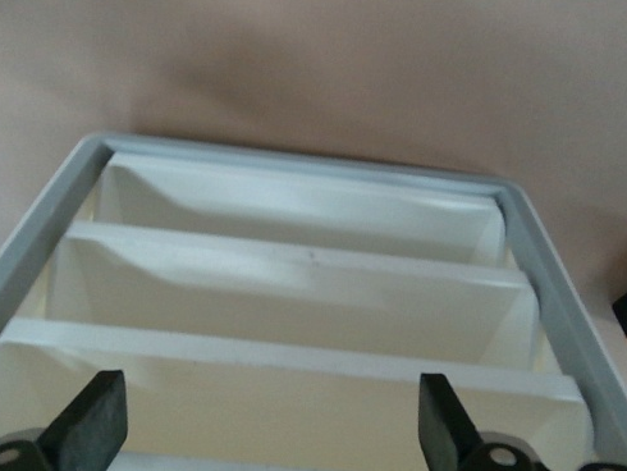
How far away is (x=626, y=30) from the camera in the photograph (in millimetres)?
264

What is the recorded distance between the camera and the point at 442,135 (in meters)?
0.313

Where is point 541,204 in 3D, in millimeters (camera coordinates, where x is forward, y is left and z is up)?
(342, -157, 22)

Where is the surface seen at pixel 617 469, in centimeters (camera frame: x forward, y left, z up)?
(10.1, -6.0, -4.6)

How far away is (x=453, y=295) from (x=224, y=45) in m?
0.193

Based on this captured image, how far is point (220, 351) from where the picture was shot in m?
0.213

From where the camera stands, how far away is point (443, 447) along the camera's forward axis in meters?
0.129

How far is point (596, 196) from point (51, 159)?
0.379 metres

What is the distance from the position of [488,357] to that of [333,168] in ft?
0.484

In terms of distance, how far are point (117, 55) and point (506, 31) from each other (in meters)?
0.227

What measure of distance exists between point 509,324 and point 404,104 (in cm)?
14.1

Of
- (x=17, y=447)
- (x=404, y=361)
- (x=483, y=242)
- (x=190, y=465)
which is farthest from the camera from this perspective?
(x=483, y=242)

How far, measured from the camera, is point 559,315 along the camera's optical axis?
25.5 centimetres

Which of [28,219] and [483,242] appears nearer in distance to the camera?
[28,219]

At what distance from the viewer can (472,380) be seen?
22.6 cm

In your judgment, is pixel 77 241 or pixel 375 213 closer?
pixel 77 241

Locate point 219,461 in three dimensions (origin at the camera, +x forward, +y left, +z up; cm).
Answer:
(16.8, 3.2, -7.5)

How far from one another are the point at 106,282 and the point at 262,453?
0.124 m

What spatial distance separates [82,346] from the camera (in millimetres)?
208

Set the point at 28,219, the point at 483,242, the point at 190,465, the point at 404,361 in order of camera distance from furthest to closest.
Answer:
the point at 483,242 > the point at 28,219 > the point at 404,361 > the point at 190,465

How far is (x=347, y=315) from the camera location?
283 mm

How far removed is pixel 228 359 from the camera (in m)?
0.212

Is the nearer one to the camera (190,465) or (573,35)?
(190,465)
